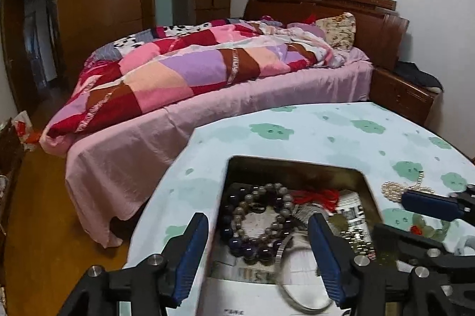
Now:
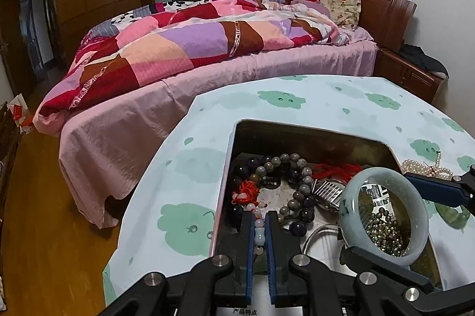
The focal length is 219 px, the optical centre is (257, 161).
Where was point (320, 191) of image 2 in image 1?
[299, 214]
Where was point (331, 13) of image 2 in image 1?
[327, 35]
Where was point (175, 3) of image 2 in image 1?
[176, 27]
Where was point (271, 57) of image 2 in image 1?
[268, 83]
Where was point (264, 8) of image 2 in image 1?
[261, 33]
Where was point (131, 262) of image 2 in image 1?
hidden
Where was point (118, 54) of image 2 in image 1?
[122, 81]
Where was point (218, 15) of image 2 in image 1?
[217, 42]
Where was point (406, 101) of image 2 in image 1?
[392, 124]
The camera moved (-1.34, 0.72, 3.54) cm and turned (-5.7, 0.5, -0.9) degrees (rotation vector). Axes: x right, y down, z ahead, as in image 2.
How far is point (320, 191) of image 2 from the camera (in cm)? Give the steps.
Match in image 1: (299, 214)
Lens distortion: small
With the camera's turn undone = (299, 214) rotated by (5.7, -0.5, 0.9) degrees = (296, 192)
Shift in x = 296 - 320 = -24 px
Pixels from centre = 296 - 257 = 39 px
Depth = (focal length * move right - pixels from centre * move ahead) / shift = (219 * (-1.34) - 39 * 3.54) / (-24) = (-293.46 - 138.06) / (-24) = -431.52 / (-24) = 18.0 cm
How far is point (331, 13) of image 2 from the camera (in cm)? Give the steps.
Match in image 1: (327, 35)
Lens distortion: too large to triangulate
Depth by eye ≈ 131.5 cm
